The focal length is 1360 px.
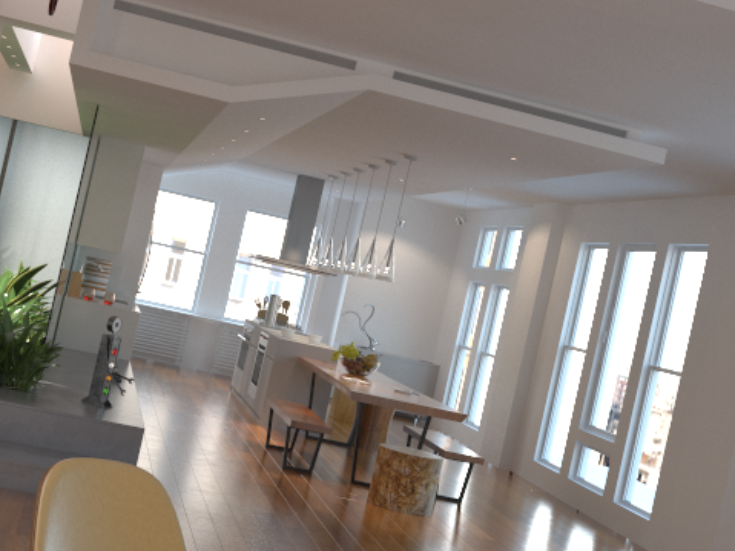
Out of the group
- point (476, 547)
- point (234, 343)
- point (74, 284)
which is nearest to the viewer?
point (476, 547)

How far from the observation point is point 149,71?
735 cm

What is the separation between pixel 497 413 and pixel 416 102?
6751mm

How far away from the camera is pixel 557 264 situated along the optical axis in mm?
13477

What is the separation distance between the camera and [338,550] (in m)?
7.49

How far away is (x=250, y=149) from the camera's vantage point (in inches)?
504

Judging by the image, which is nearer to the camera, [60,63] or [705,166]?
[705,166]

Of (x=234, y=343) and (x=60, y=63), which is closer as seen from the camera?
(x=60, y=63)

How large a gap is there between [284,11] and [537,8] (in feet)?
5.60

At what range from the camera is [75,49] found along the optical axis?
727cm

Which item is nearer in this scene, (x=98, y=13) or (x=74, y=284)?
(x=98, y=13)

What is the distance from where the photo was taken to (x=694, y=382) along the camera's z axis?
9.94 m

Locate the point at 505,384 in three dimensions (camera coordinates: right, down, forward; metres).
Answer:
(1.41, 1.11, 13.85)

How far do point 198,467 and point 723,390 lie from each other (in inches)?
142

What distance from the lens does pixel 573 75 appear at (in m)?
6.84

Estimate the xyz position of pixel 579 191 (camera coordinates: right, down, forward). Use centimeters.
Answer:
(188, -75, 1203)

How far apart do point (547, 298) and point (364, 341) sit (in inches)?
162

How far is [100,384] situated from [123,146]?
4070 mm

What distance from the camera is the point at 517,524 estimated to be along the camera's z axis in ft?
32.7

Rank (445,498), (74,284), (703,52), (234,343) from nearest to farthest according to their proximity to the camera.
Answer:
1. (703,52)
2. (445,498)
3. (74,284)
4. (234,343)

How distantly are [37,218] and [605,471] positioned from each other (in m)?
5.62

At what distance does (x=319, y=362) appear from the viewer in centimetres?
1237

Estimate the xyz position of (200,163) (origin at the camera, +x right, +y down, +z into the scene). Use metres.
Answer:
(-1.78, -1.19, 14.53)
